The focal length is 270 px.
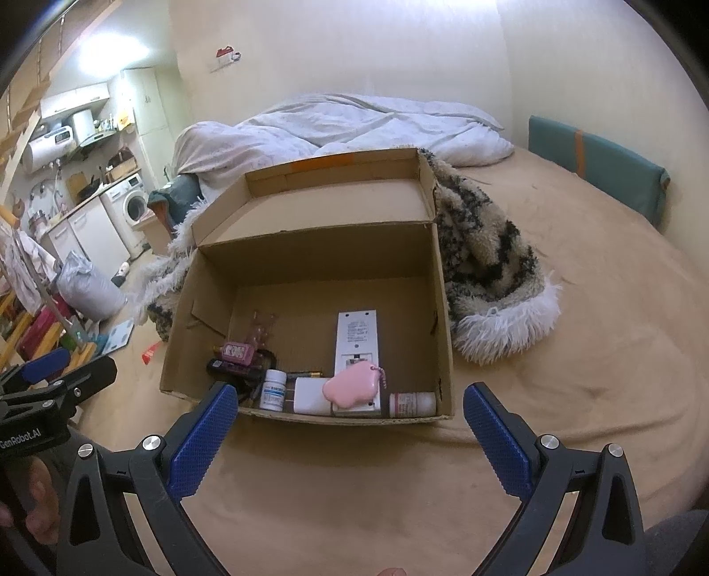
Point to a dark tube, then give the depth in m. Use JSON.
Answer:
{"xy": [224, 367], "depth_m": 0.299}

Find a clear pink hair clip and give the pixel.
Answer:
(264, 326)

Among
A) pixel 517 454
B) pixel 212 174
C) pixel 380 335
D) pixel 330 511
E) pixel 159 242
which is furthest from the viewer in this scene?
pixel 159 242

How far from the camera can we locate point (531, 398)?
0.241m

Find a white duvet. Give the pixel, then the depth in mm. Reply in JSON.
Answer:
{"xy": [355, 129], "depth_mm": 1004}

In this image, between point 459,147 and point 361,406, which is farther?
point 459,147

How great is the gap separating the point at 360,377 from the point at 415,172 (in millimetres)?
307

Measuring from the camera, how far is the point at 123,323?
128.8 centimetres

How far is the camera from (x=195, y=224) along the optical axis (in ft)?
0.966

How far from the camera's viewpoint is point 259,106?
4.204ft

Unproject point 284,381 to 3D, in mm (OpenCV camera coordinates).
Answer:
(-79, 85, 297)

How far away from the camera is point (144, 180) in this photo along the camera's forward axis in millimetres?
2186

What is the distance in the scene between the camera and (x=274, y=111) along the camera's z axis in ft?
3.881

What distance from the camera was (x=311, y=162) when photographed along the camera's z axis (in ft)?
1.255

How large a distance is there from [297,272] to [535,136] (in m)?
1.473

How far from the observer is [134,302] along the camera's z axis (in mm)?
411

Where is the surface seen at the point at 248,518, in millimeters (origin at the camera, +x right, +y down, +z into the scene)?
(-103, 209, 195)

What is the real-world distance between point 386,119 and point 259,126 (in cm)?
66.3

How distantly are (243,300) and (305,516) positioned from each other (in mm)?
293

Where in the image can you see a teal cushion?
[598,164]

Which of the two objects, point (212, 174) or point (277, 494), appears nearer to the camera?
point (277, 494)

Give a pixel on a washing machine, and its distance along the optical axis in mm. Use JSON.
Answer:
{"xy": [133, 202], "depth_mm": 2029}
